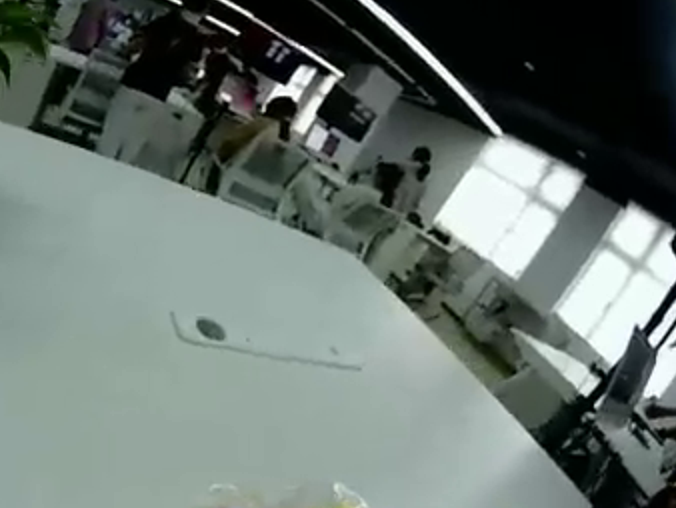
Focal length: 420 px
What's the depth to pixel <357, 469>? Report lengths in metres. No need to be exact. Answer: Approx. 0.40 metres.
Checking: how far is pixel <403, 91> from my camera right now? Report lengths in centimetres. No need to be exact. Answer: Approx. 700 centimetres.
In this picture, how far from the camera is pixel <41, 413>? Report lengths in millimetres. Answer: Approx. 238 millimetres.
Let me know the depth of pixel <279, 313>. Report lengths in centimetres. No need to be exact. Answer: Approx. 64 centimetres.
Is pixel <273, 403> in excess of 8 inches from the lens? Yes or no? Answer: Yes.
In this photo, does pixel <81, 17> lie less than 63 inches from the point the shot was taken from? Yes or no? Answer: No.
